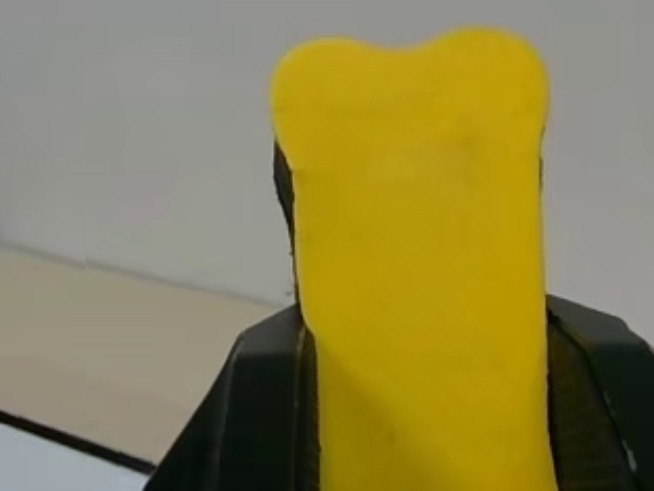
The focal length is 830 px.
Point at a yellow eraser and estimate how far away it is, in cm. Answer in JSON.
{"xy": [410, 143], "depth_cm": 9.2}
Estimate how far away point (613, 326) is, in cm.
8.5
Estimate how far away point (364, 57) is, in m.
0.096
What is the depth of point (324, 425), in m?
0.082
